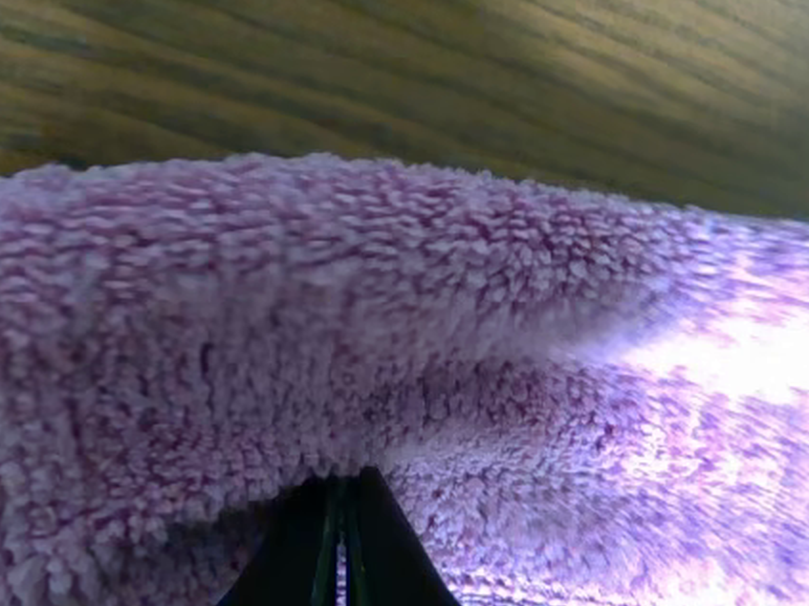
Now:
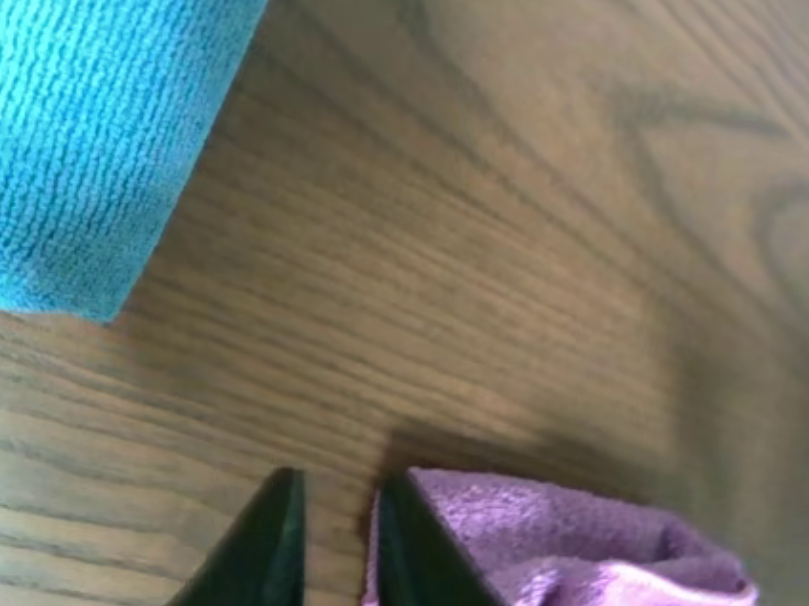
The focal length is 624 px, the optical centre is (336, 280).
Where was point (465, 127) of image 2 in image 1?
out of view
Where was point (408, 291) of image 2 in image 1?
out of view
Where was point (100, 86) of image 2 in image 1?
out of view
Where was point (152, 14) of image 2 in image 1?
out of view
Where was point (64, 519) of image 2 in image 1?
out of view
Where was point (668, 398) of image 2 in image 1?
out of view
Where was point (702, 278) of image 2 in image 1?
out of view
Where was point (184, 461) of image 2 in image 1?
out of view
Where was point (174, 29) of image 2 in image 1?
out of view
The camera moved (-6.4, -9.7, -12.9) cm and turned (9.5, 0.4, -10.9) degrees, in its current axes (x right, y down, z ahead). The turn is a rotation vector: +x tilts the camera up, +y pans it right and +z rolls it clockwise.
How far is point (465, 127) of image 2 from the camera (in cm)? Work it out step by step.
In image 1: out of view, so can't triangulate
Depth ≈ 20.1 cm
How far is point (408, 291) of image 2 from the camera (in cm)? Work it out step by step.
In image 1: out of view, so can't triangulate
Depth ≈ 19.6 cm
